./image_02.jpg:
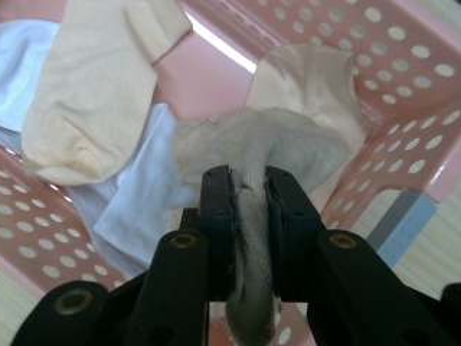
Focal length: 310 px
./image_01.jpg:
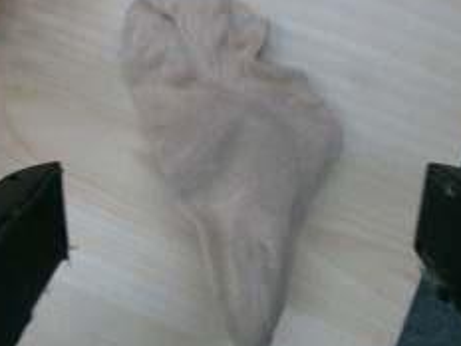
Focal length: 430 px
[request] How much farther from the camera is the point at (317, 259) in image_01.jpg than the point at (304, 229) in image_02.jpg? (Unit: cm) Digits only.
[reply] 13.0
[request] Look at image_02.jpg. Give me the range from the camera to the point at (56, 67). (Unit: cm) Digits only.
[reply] 20.6
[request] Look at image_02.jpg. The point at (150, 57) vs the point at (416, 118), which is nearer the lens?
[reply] point at (416, 118)
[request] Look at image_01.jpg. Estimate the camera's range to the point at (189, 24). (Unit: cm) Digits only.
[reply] 20.4
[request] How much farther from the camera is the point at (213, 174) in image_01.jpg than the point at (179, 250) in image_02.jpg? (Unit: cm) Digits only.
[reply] 13.6
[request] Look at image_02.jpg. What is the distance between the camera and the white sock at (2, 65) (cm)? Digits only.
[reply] 20.4
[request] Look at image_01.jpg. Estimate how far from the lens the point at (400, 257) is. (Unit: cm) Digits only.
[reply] 20.7
